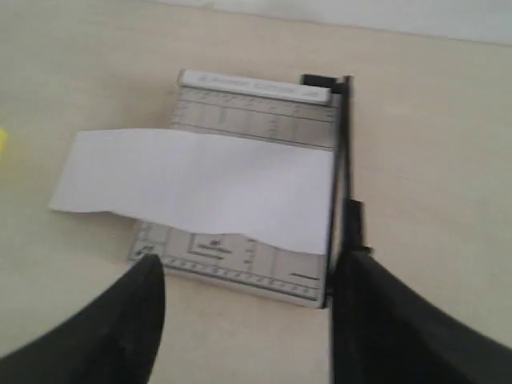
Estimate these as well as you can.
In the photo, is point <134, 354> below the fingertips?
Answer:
yes
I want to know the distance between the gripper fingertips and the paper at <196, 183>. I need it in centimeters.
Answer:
28
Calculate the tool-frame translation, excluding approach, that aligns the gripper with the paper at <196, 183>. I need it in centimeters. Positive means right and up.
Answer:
[-5, -7]
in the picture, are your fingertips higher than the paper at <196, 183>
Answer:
no
